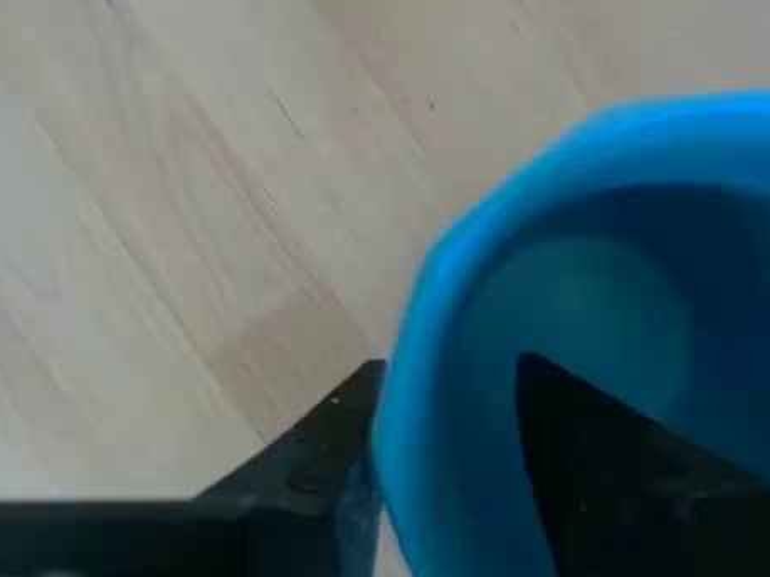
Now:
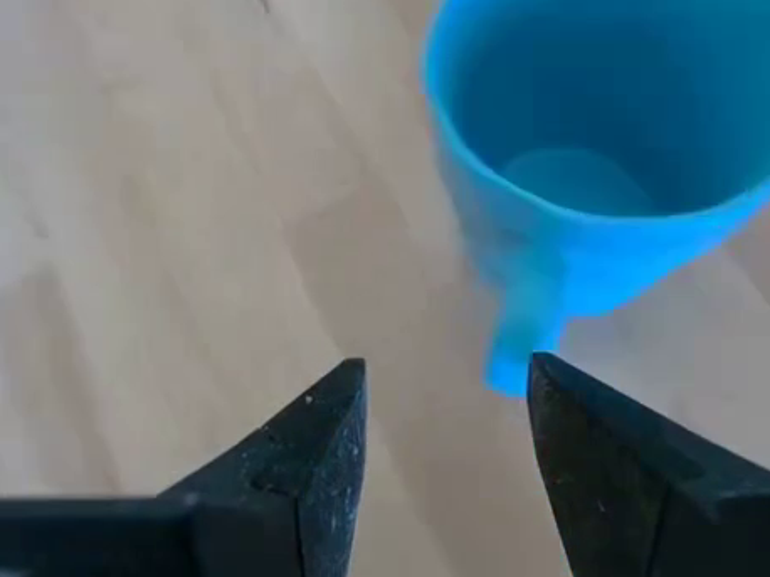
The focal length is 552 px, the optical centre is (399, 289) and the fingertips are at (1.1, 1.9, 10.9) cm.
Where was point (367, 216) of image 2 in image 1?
[306, 328]
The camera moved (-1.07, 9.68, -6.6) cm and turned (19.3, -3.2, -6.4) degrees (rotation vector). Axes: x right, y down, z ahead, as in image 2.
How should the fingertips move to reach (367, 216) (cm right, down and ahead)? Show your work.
Match in image 1: (306, 328)
Lens distortion: small
With the camera's turn undone = (306, 328) rotated by (-19.3, 3.2, 6.4) degrees = (316, 515)
Disparity in y = 515 - 216 = 299 px
Pixels from centre = 515 - 289 = 226 px
Depth = (focal length · move down - pixels from centre · move ahead) / disparity = (552 · 9.68 - 226 · (-6.6)) / 299 = (5343.36 - (-1491.6)) / 299 = 6834.96 / 299 = 22.9 cm
Right of the camera = (x - centre x) · depth / focal length = (367 - 399) · 22.9 / 552 = -1.3 cm
Down from the camera = (y - centre y) · depth / focal length = (216 - 289) · 22.9 / 552 = -3.0 cm
Offset = (right, down, depth) - fingertips = (-1.3, -3.0, 22.9) - (1.1, 1.9, 10.9) = (-2.4, -4.9, 12.0) cm
Between the fingers? no
